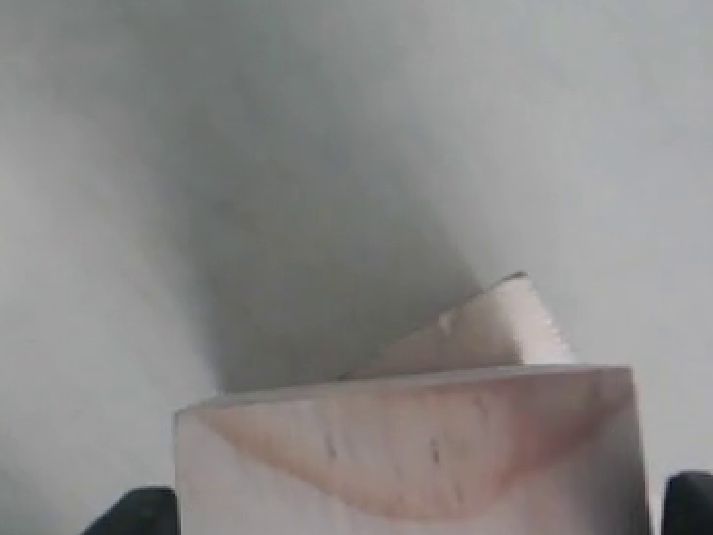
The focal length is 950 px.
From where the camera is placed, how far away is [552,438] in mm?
111

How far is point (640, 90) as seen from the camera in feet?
0.876

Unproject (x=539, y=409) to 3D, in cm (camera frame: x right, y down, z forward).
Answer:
(2.1, 1.7, 11.1)

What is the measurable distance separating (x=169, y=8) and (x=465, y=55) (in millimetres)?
84

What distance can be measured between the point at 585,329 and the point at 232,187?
0.348ft

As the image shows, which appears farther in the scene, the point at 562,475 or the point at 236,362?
the point at 236,362

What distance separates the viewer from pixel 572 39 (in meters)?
0.269

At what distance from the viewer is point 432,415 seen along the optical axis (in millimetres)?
111

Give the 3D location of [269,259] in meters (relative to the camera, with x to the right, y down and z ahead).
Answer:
(-0.024, -0.002, 0.268)

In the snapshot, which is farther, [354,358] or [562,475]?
[354,358]

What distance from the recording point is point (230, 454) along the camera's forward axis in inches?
4.39

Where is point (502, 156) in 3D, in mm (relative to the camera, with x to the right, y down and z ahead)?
(41, -31, 267)

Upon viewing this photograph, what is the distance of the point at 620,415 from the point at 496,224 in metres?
0.157

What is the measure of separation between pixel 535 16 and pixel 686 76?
0.150ft

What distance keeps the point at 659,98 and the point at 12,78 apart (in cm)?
18.1

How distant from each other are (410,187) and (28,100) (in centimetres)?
10.9

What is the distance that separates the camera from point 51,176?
27.2 centimetres

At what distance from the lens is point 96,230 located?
0.270 meters

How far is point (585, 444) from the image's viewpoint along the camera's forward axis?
0.111 metres

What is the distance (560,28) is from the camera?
10.60 inches
